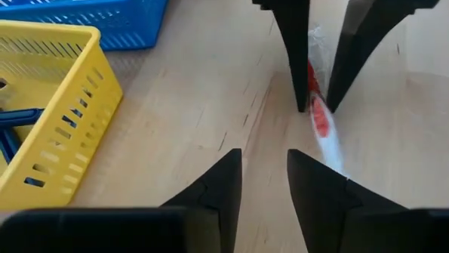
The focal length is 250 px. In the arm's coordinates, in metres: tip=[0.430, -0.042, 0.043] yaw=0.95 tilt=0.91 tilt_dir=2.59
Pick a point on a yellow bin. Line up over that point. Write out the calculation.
Yellow bin: pixel (38, 75)
Where the gripper would land: (267, 191)
Error right in the image ≈ -0.182 m
Error up in the image ≈ 0.094 m
Image right, in the arm's axes = (cos(yaw), sin(yaw)) = (cos(0.95), sin(0.95)) = (0.582, 0.813)
Image up, in the arm's axes = (-sin(yaw), cos(yaw)) = (-0.813, 0.582)
Move = error right × image right + error up × image up = -0.182 × (0.582, 0.813) + 0.094 × (-0.813, 0.582) = (-0.182, -0.093) m
New position = tip + move = (0.430, -0.042) + (-0.182, -0.093) = (0.248, -0.135) m
Length of the move = √((-0.182)² + (-0.093)²) = 0.204 m
Lined up before moving (within 0.02 m)? 0.204 ≥ 0.02, so no
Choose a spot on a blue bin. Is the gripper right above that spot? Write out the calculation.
Blue bin: pixel (126, 16)
Where the gripper would land: (267, 191)
Error right in the image ≈ -0.095 m
Error up in the image ≈ 0.114 m
Image right, in the arm's axes = (cos(yaw), sin(yaw)) = (cos(0.95), sin(0.95)) = (0.582, 0.813)
Image up, in the arm's axes = (-sin(yaw), cos(yaw)) = (-0.813, 0.582)
Move = error right × image right + error up × image up = -0.095 × (0.582, 0.813) + 0.114 × (-0.813, 0.582) = (-0.148, -0.011) m
New position = tip + move = (0.430, -0.042) + (-0.148, -0.011) = (0.282, -0.053) m
Length of the move = √((-0.148)² + (-0.011)²) = 0.148 m
Lined up (within 0.02 m)? 0.148 ≥ 0.02, so no
